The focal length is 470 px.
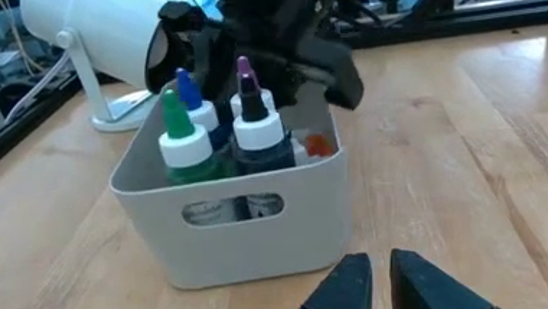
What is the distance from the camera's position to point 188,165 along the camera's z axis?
0.927 feet

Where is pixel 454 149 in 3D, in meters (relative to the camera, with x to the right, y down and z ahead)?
(0.160, -0.005, 0.398)

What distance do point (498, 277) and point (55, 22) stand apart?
49.5 cm

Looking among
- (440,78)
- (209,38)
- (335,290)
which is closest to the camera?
(335,290)

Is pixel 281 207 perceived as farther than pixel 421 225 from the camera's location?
No

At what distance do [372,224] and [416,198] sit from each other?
1.72 inches

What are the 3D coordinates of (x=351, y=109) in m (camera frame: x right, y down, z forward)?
(0.055, -0.032, 0.329)

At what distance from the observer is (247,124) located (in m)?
0.277

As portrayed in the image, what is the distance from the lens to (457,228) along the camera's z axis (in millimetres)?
305

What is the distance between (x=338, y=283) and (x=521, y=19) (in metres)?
0.704

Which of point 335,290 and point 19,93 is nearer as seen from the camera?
point 335,290

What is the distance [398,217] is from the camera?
1.082 ft

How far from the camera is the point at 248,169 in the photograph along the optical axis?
0.283m

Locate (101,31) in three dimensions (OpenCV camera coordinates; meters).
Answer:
(-0.176, -0.127, 0.516)

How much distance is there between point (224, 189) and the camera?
26.5 centimetres

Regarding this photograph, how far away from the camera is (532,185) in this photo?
330 millimetres

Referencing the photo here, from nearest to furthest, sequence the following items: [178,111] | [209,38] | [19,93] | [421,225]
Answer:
[178,111]
[421,225]
[209,38]
[19,93]

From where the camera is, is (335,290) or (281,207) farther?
(281,207)

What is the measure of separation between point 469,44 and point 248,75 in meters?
0.474

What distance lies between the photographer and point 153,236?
0.288m

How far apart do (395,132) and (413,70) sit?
6.84 inches

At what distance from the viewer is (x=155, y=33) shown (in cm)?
51.3

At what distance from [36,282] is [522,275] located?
33.0 centimetres
